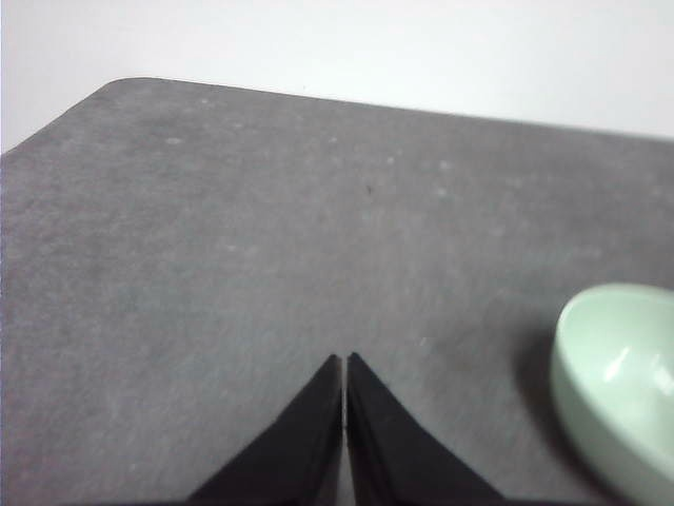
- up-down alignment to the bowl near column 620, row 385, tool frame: Down by 106 mm
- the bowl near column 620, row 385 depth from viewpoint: 291 mm
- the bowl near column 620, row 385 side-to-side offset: Right by 166 mm
